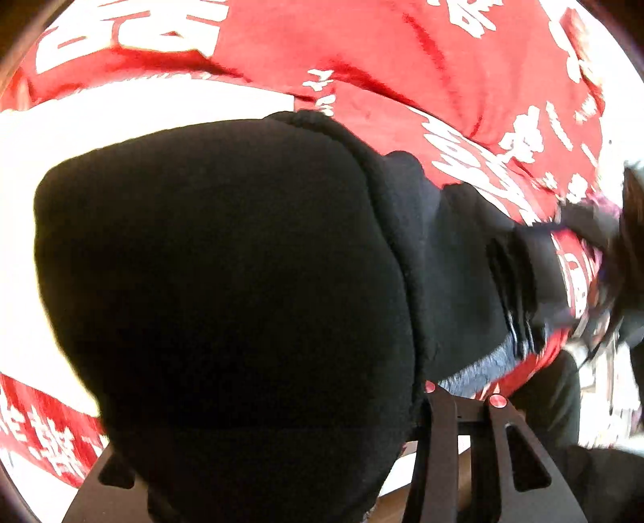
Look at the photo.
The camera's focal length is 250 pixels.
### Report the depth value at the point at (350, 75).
It's roughly 31 cm from the lens.

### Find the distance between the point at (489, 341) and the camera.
It's 20 cm away.

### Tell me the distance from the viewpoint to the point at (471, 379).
I'd say 19 cm.

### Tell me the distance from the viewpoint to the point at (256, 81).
Somewhere near 28 cm.

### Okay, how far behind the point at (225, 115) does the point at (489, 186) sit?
I'd say 15 cm.

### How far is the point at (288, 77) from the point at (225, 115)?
Approximately 16 cm.

